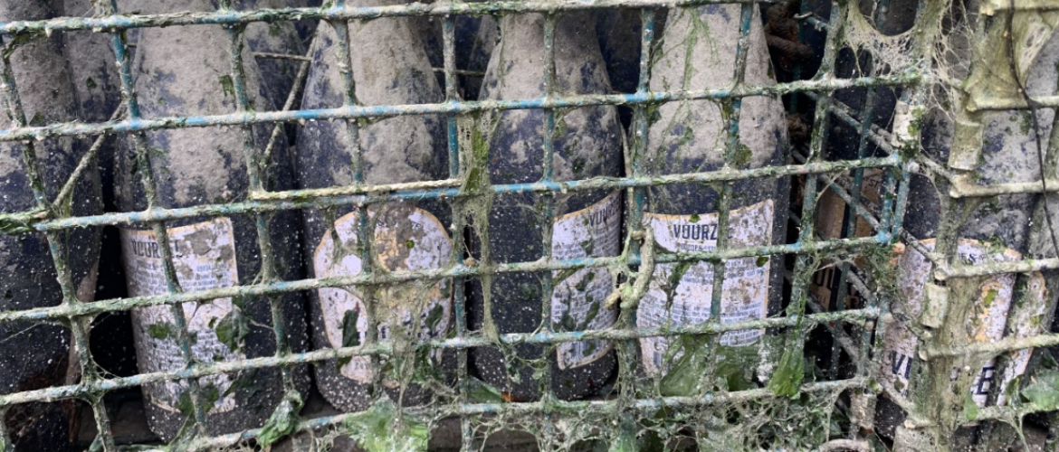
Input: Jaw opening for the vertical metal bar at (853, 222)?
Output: 6 millimeters
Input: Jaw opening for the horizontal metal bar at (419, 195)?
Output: 6 millimeters
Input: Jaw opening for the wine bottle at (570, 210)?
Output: 74 millimeters
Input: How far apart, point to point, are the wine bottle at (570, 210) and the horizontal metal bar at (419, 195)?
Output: 120 millimeters
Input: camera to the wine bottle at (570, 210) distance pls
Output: 622 millimeters
